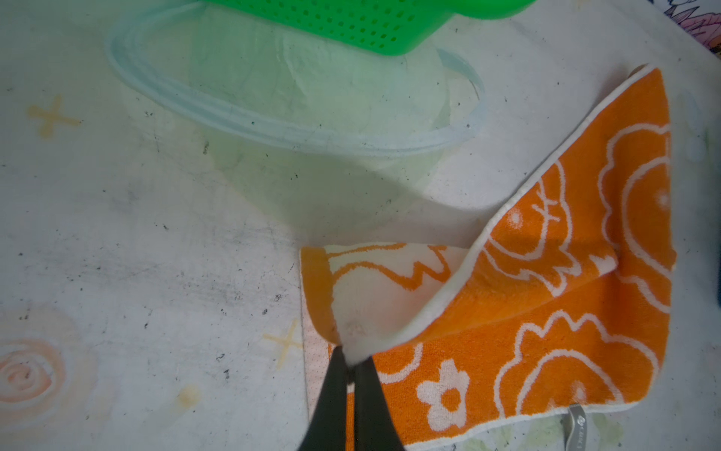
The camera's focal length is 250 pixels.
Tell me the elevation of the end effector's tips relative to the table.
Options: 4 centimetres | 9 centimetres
9 centimetres
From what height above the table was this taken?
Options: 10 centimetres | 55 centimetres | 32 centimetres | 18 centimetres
18 centimetres
